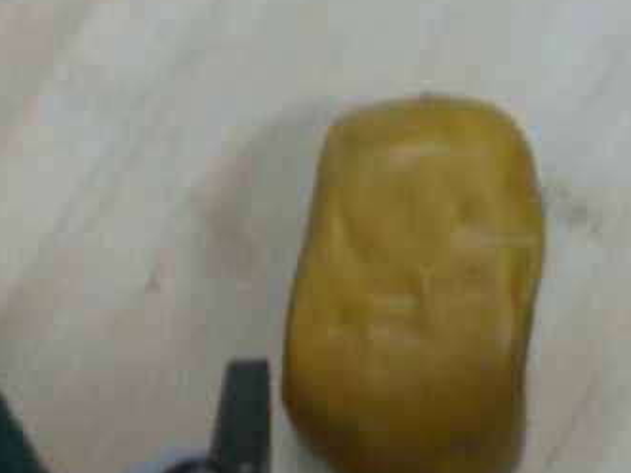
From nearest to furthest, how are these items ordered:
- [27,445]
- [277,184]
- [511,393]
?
[511,393]
[27,445]
[277,184]

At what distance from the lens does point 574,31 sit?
295mm

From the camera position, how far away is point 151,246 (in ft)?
0.951

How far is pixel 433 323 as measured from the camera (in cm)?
23.9

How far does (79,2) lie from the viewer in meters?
0.299

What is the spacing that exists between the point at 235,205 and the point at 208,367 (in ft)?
0.134

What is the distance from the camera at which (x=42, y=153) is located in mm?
294

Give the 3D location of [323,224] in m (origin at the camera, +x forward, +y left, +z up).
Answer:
(0.251, -0.002, 0.003)

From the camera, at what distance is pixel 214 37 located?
297mm

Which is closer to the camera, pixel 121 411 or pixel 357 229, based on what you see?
pixel 357 229

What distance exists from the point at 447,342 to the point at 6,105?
133mm

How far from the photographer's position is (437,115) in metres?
0.253

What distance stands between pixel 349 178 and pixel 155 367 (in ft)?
0.241

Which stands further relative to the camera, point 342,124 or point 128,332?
point 128,332

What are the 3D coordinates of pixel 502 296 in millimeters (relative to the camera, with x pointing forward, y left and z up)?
(240, -39, -12)

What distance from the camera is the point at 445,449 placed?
24.0 cm

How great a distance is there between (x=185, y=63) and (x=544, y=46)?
0.092 meters
